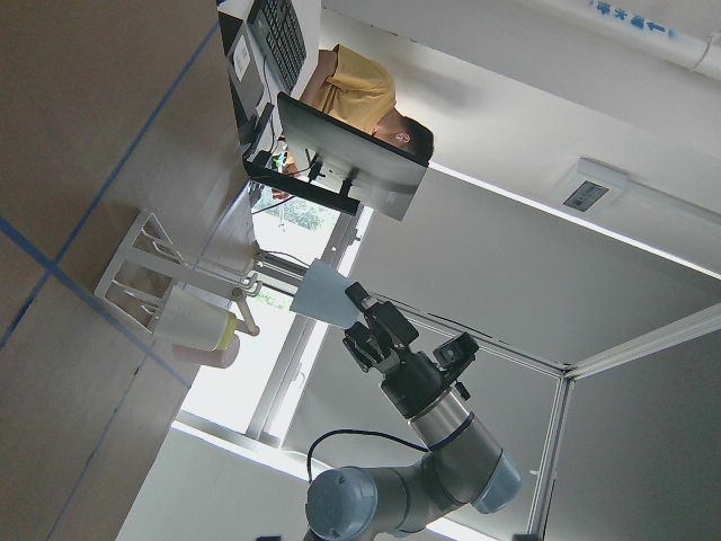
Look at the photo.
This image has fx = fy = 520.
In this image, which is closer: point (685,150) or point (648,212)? point (685,150)
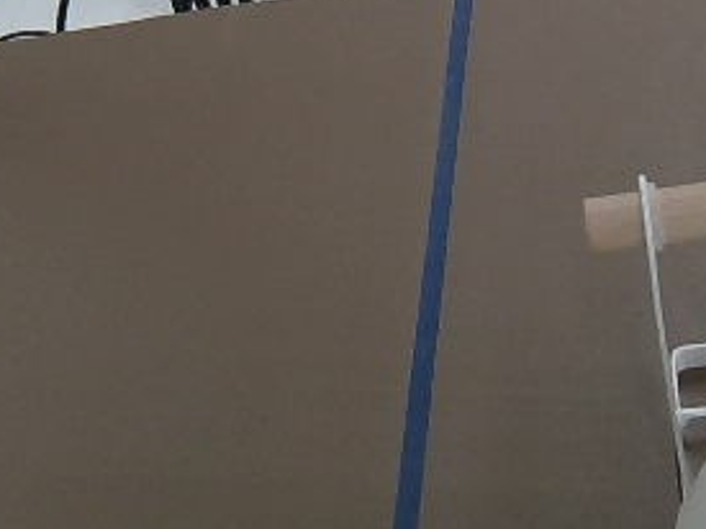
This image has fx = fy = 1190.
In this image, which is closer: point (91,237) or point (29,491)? point (29,491)
